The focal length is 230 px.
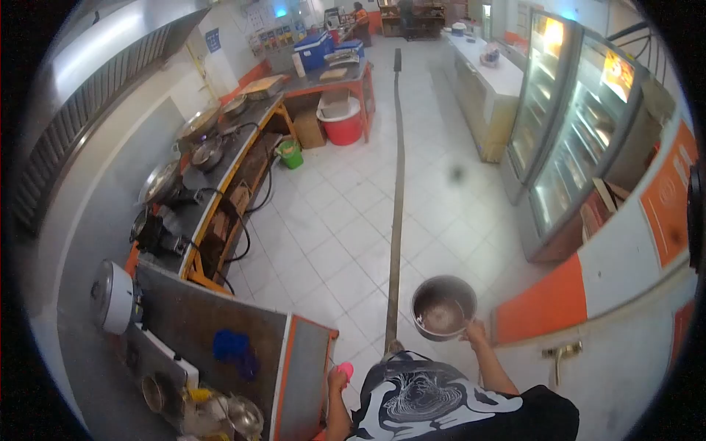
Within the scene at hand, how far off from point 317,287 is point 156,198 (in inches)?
60.70

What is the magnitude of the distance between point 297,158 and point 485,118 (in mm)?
2115

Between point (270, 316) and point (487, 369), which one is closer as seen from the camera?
point (487, 369)

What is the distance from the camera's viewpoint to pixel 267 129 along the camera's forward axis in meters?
2.70

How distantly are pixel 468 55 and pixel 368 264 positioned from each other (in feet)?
8.58

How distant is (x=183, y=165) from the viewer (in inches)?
57.13

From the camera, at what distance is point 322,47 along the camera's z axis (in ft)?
7.08

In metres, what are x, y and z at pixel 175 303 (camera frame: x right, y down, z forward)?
(-1.011, 0.486, 0.871)

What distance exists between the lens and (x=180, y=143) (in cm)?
154.3

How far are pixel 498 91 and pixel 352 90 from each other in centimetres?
148.0

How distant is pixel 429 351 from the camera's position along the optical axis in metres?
1.28

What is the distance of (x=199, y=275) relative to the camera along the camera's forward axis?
1.20 m

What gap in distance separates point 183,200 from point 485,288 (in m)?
2.40

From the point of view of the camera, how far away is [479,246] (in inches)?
65.24

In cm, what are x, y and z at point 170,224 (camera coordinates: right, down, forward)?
(-129.4, 5.7, 115.6)

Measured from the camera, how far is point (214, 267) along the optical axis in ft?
5.25

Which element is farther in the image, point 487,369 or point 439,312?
point 439,312

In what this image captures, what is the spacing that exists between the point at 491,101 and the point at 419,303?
1942 millimetres

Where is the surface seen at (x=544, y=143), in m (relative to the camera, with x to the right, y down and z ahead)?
(1.425, -0.555, 1.230)

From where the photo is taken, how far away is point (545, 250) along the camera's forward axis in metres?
1.24
